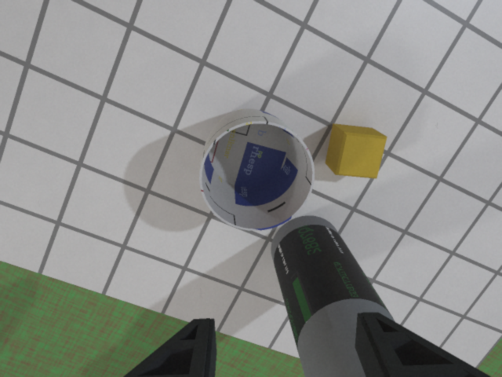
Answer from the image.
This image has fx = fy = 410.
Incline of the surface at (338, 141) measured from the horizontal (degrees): 89 degrees
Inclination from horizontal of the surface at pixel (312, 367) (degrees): 68 degrees
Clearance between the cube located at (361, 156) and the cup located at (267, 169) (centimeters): 2.4 centimetres
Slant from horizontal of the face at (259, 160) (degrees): 0 degrees
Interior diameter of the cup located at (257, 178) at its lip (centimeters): 5.9 centimetres
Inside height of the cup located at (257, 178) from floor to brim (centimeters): 5.6 centimetres
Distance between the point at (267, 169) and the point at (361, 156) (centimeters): 6.3 centimetres
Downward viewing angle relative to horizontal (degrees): 68 degrees
